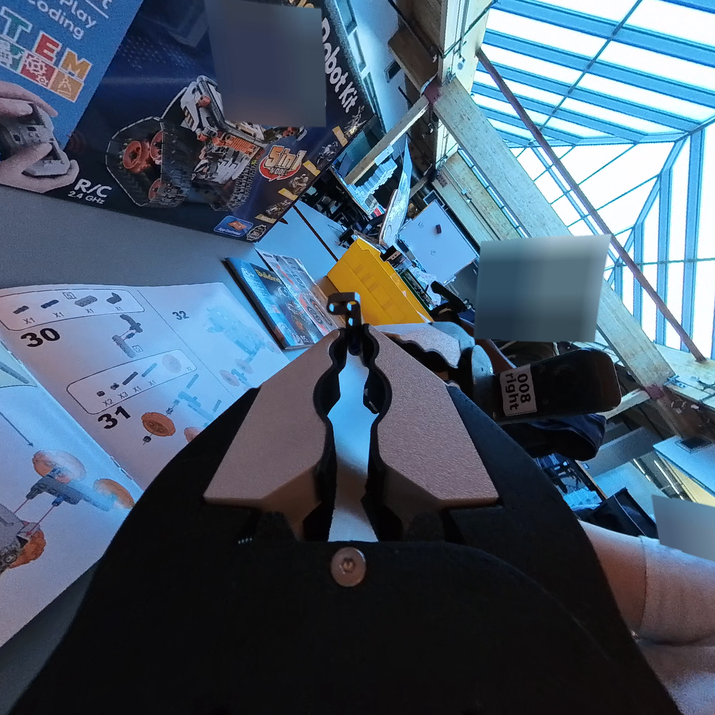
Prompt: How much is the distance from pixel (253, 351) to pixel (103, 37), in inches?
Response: 7.9 in

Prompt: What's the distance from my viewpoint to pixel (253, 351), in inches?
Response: 10.7 in

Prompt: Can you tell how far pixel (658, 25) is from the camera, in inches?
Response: 150.2 in

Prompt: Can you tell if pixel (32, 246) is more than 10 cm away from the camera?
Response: yes

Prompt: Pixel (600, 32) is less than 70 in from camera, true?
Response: no

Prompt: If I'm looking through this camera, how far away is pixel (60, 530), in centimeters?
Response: 10.0 cm

